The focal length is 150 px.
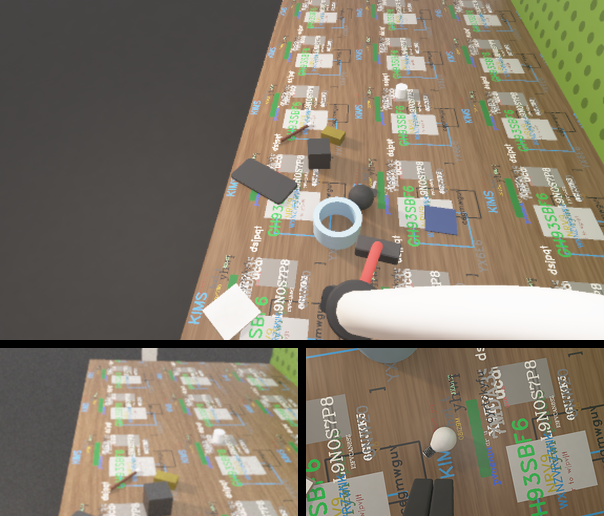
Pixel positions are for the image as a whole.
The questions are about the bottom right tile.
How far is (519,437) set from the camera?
21.1 centimetres

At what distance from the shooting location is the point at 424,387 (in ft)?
0.69

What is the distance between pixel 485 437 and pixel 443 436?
67 mm

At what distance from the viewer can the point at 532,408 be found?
8.40 inches

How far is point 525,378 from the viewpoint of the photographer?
0.706ft

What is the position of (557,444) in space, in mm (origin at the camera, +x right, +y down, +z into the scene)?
(150, 18, 212)

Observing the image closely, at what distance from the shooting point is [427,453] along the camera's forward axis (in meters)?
0.18

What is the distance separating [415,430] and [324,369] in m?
0.15

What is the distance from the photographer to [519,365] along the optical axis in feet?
0.71

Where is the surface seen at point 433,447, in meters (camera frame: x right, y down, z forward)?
(-0.027, 0.020, 0.183)

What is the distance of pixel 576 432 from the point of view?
0.21 metres

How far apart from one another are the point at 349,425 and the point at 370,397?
49 millimetres

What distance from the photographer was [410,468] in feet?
0.67

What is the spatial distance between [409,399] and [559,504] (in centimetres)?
26.1
